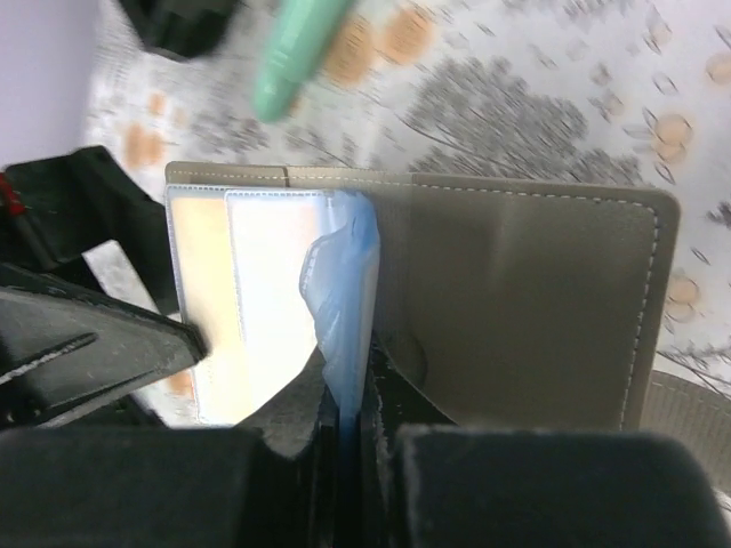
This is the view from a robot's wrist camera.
From the camera's point of view, is the spot at pixel (x=35, y=46) or the spot at pixel (x=338, y=369) farther away?
A. the spot at pixel (x=35, y=46) B. the spot at pixel (x=338, y=369)
Answer: A
From the camera's point of view, is the spot at pixel (x=363, y=378) or the spot at pixel (x=98, y=516) farther away?
A. the spot at pixel (x=98, y=516) B. the spot at pixel (x=363, y=378)
Answer: B
From the camera's point of view, is the spot at pixel (x=467, y=264) or the spot at pixel (x=266, y=251) farther away?
A. the spot at pixel (x=467, y=264) B. the spot at pixel (x=266, y=251)
Answer: B
Need depth of the spot at pixel (x=37, y=389) from the camera.
A. 39 centimetres B. 18 centimetres C. 84 centimetres D. 180 centimetres
Answer: B
How far do you reckon the spot at pixel (x=266, y=251) is from the spot at pixel (x=35, y=46)?
A. 59 centimetres B. 123 centimetres
Answer: A
